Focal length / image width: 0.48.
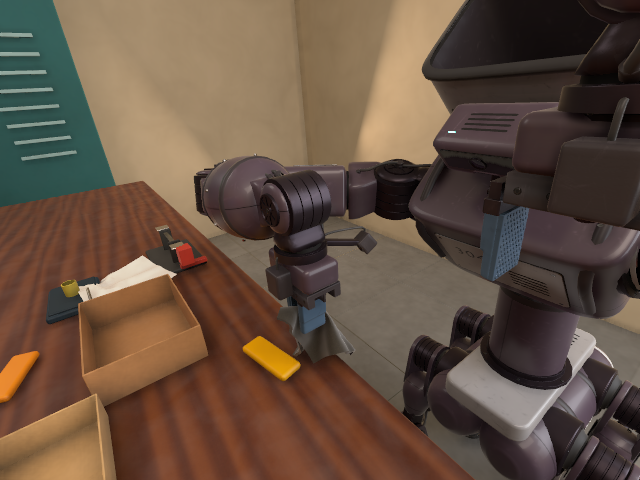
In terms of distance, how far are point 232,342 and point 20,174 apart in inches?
86.76

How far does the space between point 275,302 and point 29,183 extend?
7.122ft

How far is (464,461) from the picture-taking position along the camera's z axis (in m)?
1.154

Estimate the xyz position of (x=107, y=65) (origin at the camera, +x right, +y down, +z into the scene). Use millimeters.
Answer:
(-1558, -1280, 2355)

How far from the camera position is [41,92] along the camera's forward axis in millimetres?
1871

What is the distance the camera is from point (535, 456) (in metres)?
0.654

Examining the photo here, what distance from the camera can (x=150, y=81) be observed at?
99.91 inches

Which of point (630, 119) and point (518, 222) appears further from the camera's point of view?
point (518, 222)

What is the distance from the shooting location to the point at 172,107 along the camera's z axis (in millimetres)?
2681

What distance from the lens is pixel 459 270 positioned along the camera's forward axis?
232.8 cm

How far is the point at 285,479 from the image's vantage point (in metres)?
0.357

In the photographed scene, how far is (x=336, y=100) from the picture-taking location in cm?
295.0

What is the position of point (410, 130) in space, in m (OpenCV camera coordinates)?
(0.676, -0.818, 2.398)

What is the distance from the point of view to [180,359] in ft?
1.675

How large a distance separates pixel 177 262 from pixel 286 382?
508 millimetres

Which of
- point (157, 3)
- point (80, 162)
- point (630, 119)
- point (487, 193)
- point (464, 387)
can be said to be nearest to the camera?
point (630, 119)

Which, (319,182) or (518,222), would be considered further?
(319,182)

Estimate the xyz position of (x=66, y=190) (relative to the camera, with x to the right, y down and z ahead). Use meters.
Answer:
(-1.637, -0.320, 2.074)

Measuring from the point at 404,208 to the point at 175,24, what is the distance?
2801mm

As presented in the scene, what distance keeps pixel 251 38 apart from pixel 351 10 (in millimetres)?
941

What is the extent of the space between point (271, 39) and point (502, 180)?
11.076 feet

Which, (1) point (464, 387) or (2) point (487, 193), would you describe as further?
(1) point (464, 387)

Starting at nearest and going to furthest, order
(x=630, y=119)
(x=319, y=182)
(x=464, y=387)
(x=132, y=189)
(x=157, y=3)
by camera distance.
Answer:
(x=630, y=119) < (x=319, y=182) < (x=464, y=387) < (x=132, y=189) < (x=157, y=3)
